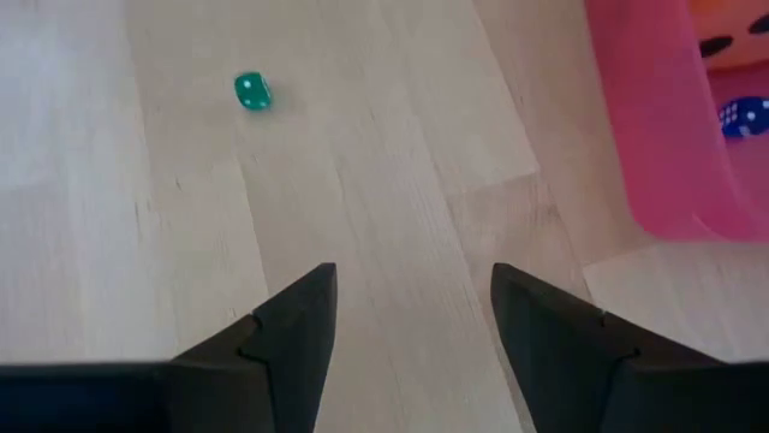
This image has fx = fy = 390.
Q: As viewed from the wrist camera, by how much is the green die at 251,92 above or below the gripper's line? Reply in plain English.
A: Looks like 4.6 cm up.
Q: In the camera on the hand, the pink tray at 655,143 is how much up or down from the gripper center line? Reply in plain English.
A: Offset is 2.8 cm up.
Q: need to line up on the small blue die at 744,117, how much each way
Reply in plain English.
A: Needs 15.0 cm right and 3.6 cm up to point at the small blue die at 744,117.
Q: How far in the gripper's pointing direction does the pink tray at 655,143 lie beyond the fingertips? Reply in plain English.
A: Something like 6.1 cm.
Q: Estimate how far the pink tray at 655,143 sits to the left or right of the gripper tips. Reply in plain English.
A: 10.0 cm right to line up with the pink tray at 655,143.
Q: The green die at 251,92: left or right of the hand? Reply in plain English.
A: Left, that's it.
Q: please estimate depth for the small blue die at 744,117
Reply in plain English.
A: Approximately 17.1 cm.
